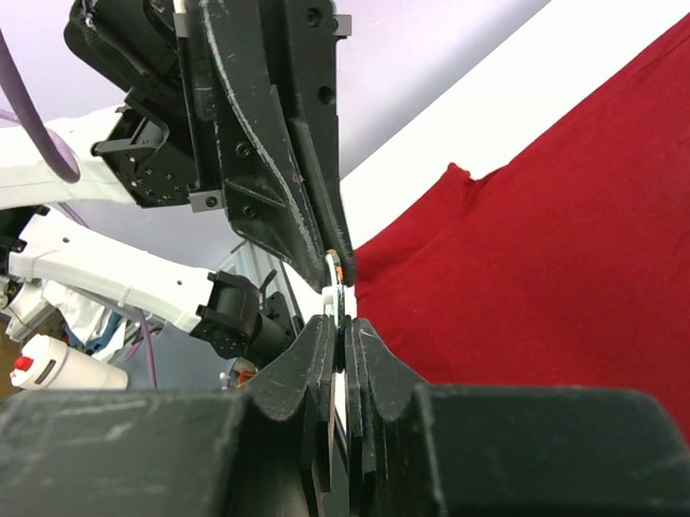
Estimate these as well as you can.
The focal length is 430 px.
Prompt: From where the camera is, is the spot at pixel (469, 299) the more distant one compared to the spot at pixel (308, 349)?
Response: yes

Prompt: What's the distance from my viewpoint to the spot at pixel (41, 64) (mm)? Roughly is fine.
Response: 560

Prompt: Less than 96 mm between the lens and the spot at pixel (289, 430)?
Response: yes

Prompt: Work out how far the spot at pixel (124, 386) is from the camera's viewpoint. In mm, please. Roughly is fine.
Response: 764

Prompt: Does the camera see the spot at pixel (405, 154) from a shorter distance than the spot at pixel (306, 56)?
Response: no

